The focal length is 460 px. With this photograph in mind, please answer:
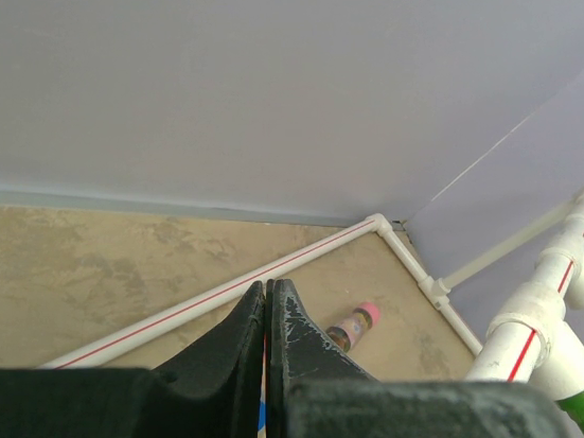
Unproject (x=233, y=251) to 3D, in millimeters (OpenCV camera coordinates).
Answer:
(-85, 48, 670)

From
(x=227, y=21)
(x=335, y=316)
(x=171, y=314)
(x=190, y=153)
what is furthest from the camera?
(x=335, y=316)

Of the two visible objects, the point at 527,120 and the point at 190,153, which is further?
the point at 527,120

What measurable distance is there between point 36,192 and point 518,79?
2.503 feet

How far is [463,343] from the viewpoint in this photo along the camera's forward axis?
897mm

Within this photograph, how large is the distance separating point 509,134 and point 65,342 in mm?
874

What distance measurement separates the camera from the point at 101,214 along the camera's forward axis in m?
0.573

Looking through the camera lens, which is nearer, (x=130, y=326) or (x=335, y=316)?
(x=130, y=326)

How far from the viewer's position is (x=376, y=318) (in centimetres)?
72.6

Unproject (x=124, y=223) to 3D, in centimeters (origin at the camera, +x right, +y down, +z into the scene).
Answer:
(-21.5, 0.5, 58.8)

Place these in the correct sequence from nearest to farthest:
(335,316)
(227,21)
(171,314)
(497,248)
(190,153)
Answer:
(227,21) → (171,314) → (190,153) → (335,316) → (497,248)

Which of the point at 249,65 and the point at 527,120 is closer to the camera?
the point at 249,65

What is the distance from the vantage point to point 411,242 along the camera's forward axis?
1080 millimetres

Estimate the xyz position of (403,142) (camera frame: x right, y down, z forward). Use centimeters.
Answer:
(19.8, -13.5, 80.4)

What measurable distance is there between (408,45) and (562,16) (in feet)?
0.871

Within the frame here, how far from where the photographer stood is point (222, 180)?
2.348 feet

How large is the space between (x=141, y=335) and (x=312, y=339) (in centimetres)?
46.2

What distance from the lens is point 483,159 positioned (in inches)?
38.06

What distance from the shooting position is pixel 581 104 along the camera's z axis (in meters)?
0.826

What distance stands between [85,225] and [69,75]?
175 mm

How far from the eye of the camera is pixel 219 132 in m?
0.629

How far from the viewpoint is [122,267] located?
0.549 m

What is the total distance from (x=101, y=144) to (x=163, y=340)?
0.255 metres
